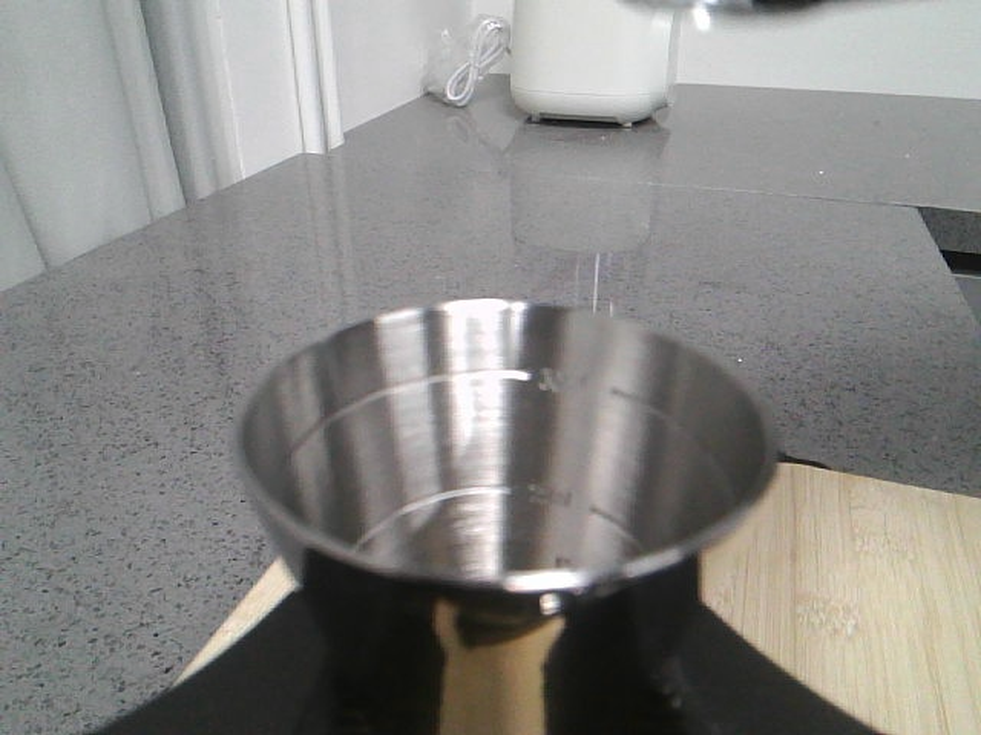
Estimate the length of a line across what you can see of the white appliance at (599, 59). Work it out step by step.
Physical size ≈ 20.0 cm
Endpoints: (512, 55), (668, 63)
Apparent size = √((668 - 512)² + (63 - 55)²) = 156 px
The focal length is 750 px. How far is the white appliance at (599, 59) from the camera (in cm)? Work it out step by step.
Depth = focal length × physical size / apparent size = 750 × 20.0 / 156 = 96.2 cm
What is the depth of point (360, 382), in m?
0.131
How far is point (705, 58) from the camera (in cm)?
124.5
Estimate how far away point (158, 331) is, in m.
0.472
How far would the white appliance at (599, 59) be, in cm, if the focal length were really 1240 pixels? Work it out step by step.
Depth = focal length × physical size / apparent size = 1240 × 20.0 / 156 = 159.0 cm
